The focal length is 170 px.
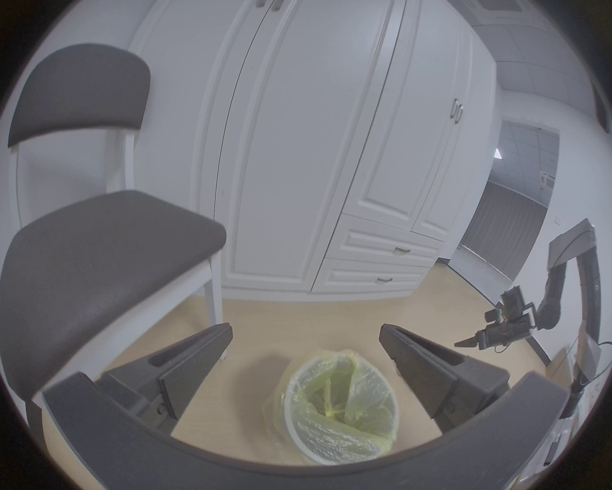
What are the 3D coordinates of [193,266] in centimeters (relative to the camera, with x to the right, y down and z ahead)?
(-14.3, 2.5, 18.5)

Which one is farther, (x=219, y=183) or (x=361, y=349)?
(x=361, y=349)

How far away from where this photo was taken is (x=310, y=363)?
0.283 metres

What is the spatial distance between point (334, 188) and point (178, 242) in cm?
44.9

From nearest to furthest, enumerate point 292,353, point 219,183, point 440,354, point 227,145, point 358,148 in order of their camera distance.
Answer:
point 440,354, point 227,145, point 219,183, point 358,148, point 292,353

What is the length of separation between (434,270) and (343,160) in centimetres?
193.6

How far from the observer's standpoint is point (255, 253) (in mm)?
554

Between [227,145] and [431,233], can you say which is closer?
[227,145]

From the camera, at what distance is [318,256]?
2.057ft

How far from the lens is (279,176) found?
445 millimetres

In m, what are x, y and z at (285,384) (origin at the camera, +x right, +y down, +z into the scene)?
(-0.037, 0.250, 0.245)

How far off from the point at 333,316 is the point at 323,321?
0.227ft

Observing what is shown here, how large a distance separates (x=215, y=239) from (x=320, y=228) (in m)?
0.390

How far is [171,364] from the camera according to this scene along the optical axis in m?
0.044

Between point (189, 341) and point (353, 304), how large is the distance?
866mm

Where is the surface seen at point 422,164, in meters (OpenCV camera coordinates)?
(0.464, -0.326, 0.527)

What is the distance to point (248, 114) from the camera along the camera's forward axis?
0.338 metres

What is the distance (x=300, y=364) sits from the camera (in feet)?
0.937

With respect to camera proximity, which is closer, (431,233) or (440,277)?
(431,233)

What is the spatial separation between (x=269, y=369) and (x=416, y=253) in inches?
33.75

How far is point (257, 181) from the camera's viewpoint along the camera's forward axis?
437mm

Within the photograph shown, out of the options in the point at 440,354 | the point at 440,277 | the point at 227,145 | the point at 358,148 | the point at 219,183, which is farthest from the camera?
the point at 440,277

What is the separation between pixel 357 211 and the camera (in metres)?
0.565
